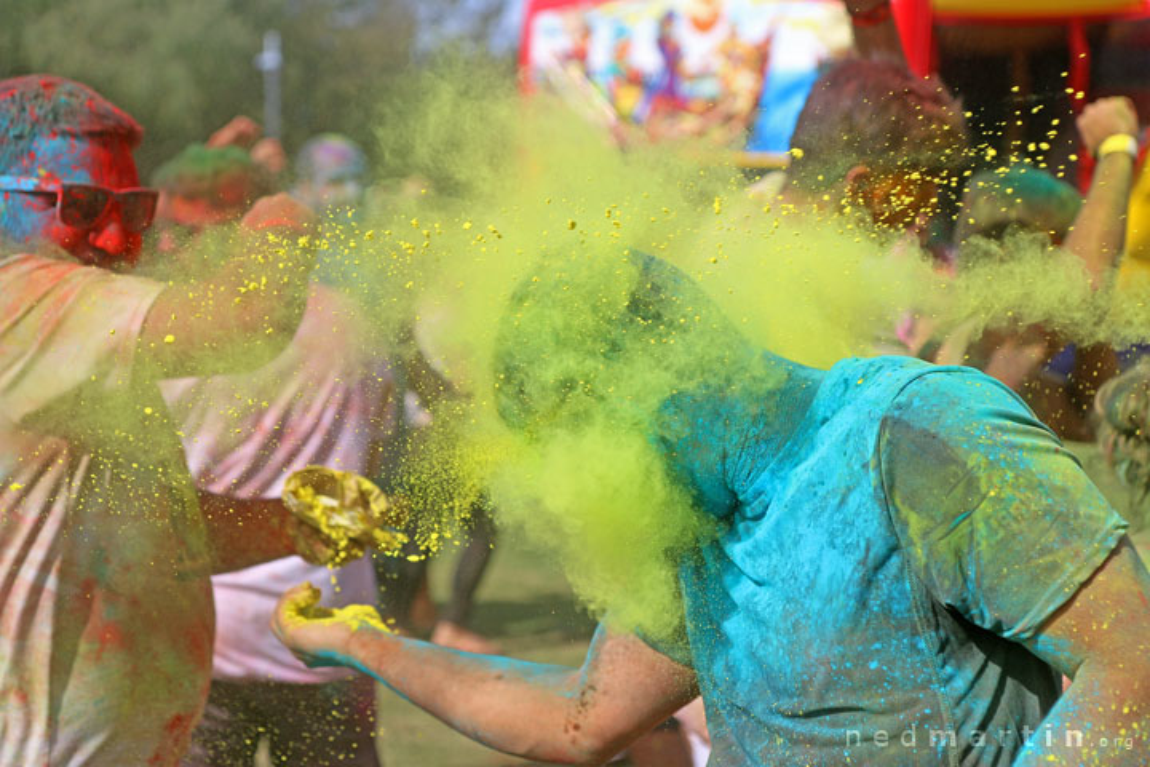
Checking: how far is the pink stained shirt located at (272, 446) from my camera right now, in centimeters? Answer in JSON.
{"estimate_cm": 244}
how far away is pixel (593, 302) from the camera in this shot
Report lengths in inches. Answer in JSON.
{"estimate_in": 76}
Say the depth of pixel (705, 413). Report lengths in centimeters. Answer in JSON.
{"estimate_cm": 188}
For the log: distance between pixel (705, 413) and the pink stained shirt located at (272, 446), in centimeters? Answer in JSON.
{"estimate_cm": 81}
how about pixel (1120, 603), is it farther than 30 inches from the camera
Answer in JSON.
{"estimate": true}
